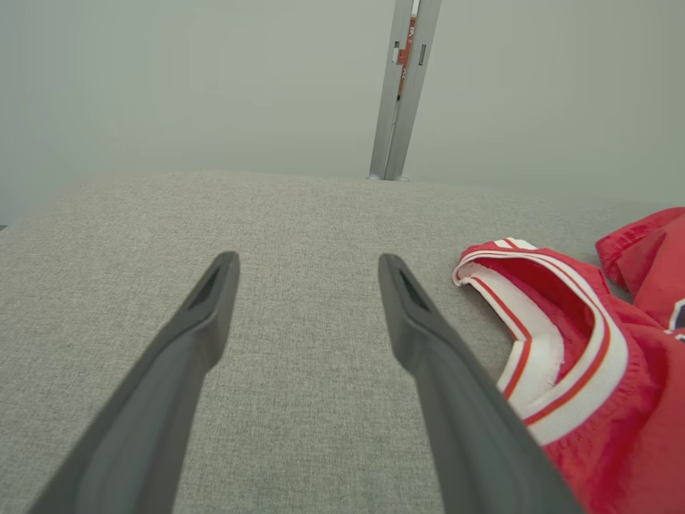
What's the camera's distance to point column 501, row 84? 27.4 in
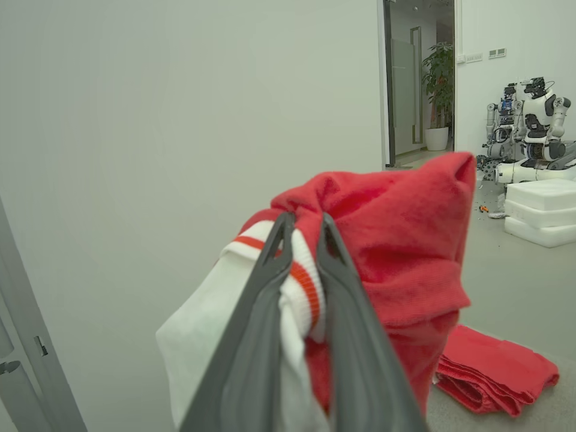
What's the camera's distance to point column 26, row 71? 14.8 in
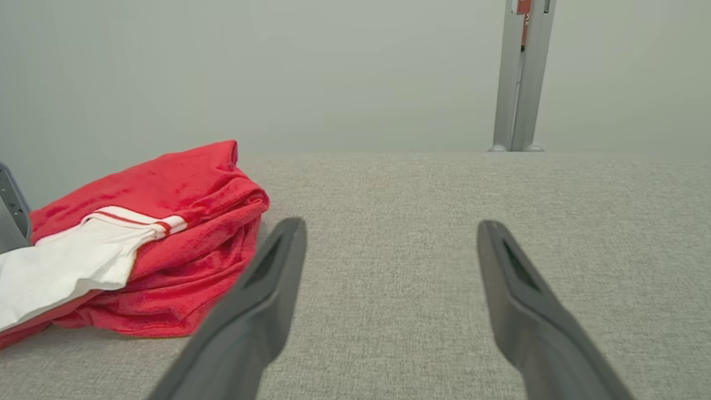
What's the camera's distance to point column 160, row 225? 10.9 in
